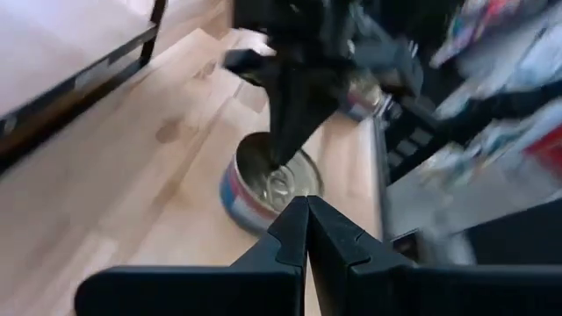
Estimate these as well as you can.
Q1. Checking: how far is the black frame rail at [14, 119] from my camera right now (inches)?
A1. 6.2

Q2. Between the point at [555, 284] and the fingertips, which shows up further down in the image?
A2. the point at [555, 284]

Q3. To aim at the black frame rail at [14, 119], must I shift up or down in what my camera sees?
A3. up

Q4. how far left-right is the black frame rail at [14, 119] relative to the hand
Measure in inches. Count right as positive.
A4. -6.3

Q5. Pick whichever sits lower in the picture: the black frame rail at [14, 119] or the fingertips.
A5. the fingertips

